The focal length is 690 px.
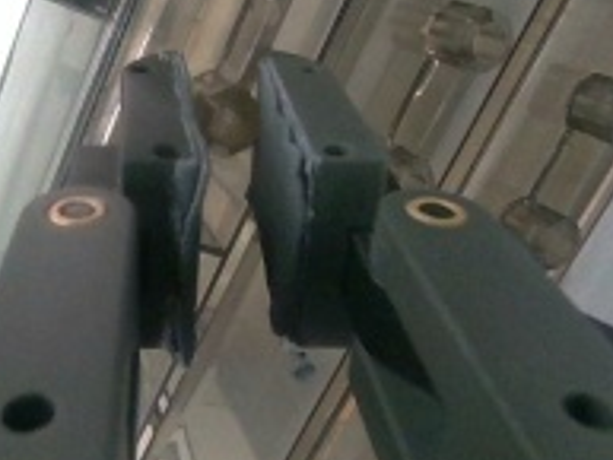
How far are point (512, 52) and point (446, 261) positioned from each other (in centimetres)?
6.3

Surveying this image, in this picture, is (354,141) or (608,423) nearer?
(608,423)

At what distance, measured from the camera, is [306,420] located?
0.465 ft

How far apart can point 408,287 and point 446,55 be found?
0.057m

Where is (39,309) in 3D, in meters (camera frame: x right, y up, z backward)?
(-0.025, -0.008, -0.062)

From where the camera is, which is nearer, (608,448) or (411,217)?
(608,448)

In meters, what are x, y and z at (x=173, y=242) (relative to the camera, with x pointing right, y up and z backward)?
(-0.017, -0.002, -0.087)

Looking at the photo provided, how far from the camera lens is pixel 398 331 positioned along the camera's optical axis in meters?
0.076

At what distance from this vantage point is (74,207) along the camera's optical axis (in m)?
0.077

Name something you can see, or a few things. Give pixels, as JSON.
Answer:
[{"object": "small knob", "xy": [227, 112]}]

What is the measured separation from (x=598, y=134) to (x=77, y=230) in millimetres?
98

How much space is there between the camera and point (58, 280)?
0.216 ft

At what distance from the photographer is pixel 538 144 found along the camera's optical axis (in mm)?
134

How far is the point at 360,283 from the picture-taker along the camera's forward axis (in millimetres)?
84

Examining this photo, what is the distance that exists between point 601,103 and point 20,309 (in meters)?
0.108

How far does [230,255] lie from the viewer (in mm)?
110

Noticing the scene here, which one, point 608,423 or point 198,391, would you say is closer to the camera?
point 608,423

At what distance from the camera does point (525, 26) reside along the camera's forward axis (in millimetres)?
123
